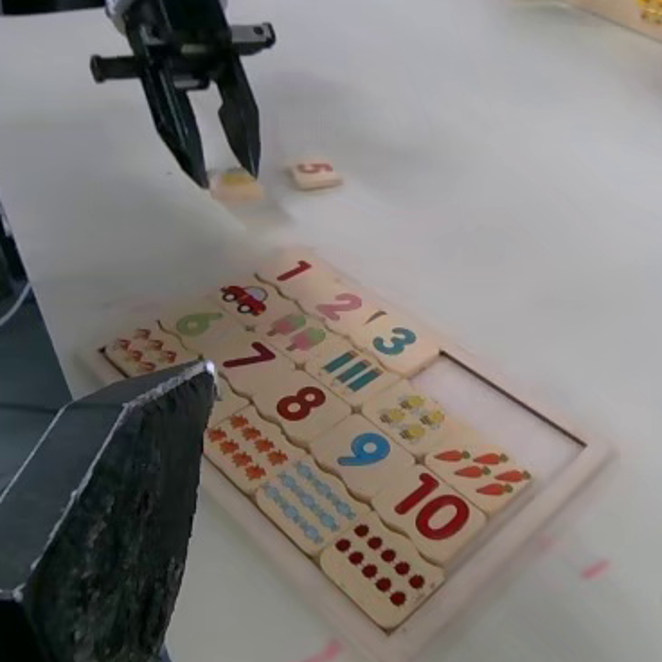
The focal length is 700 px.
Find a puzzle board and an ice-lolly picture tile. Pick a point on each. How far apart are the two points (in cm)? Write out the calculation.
Puzzle board: pixel (376, 479), depth ~ 26.1 cm
Ice-lolly picture tile: pixel (373, 563), depth ~ 23.5 cm
Difference across the image ~ 2.3 cm
Depth difference = 26.1 - 23.5 = 2.6 cm
Distance = sqrt(difference across the image**2 + depth difference**2) = sqrt(2.3**2 + 2.6**2) = 3.5 cm
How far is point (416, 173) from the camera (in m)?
0.45
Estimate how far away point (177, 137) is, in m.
0.40
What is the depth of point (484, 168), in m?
0.46
